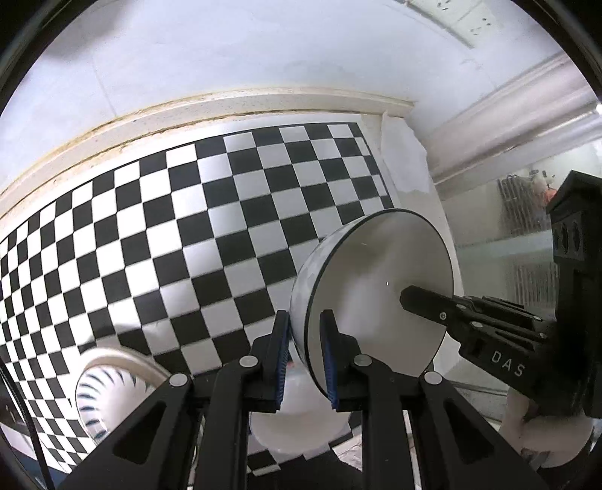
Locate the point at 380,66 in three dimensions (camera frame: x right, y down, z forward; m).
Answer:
(0.121, -0.289, 0.252)

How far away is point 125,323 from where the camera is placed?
225 millimetres

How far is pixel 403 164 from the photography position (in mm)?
358

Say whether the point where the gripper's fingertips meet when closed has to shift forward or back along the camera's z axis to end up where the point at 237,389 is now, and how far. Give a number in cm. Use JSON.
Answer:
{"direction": "back", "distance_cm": 7.0}

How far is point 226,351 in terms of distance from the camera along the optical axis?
261mm

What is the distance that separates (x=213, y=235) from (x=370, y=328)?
0.21 m

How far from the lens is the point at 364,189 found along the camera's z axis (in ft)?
1.14

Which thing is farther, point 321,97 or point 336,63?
point 321,97

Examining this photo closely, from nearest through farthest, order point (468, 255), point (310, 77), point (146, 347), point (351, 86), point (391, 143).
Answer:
point (146, 347) → point (310, 77) → point (351, 86) → point (391, 143) → point (468, 255)

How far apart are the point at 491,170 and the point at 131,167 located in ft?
2.06

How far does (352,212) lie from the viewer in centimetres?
33.5

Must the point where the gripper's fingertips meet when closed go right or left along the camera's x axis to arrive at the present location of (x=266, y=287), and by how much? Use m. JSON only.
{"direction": "left", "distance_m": 0.045}

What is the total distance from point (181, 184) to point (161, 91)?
13.7cm

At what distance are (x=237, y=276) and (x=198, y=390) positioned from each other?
219mm

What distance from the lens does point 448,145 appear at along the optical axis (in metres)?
0.36

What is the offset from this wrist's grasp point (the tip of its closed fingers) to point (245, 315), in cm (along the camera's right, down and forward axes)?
(-7.1, 4.0, 14.4)

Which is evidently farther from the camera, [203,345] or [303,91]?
[303,91]

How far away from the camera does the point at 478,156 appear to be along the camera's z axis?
0.32m

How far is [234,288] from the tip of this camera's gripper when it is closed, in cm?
16.6

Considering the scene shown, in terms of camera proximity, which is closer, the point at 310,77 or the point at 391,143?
the point at 310,77

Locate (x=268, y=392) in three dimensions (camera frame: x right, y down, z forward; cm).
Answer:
(-1.1, 4.5, 6.5)

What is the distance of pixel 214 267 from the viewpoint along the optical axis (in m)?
0.27

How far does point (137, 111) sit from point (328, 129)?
11.90 inches

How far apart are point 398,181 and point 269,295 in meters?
0.28

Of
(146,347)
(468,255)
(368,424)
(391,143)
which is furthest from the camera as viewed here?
(468,255)

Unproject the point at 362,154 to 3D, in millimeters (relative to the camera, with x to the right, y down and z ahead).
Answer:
(103, -171, 356)

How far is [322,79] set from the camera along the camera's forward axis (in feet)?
0.90
